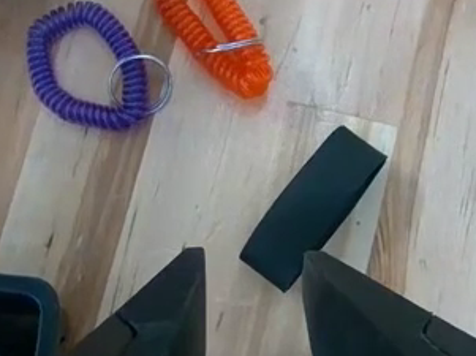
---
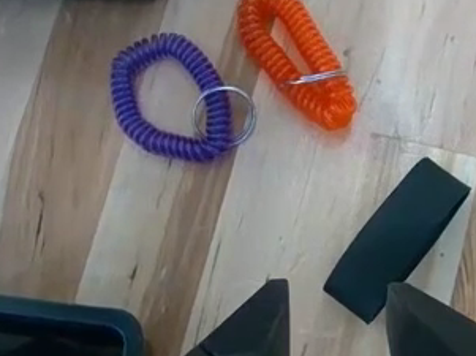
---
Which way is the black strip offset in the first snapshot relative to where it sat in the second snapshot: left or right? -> left
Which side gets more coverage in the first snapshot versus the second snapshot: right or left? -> right
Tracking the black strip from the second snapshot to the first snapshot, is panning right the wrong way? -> yes
